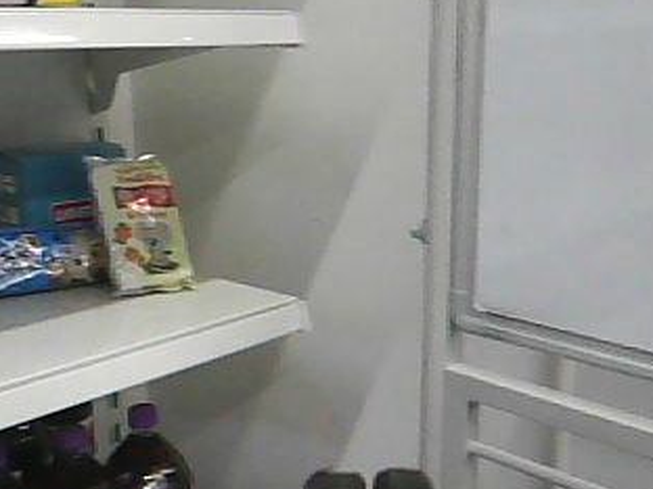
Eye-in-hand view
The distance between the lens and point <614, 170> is 658 millimeters.
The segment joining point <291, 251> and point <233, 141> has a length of 180 millimeters.
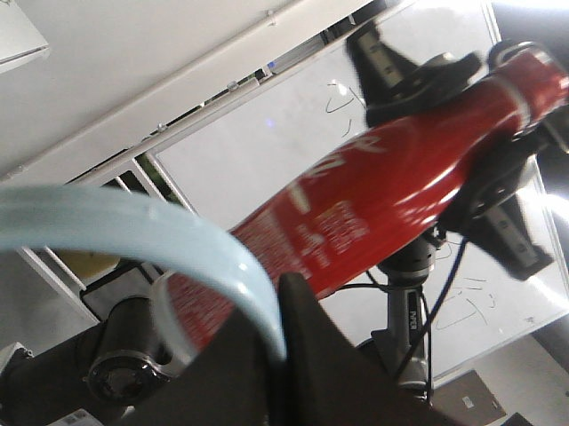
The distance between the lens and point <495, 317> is 1378 millimeters.
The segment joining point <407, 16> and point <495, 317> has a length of 961 millimeters.
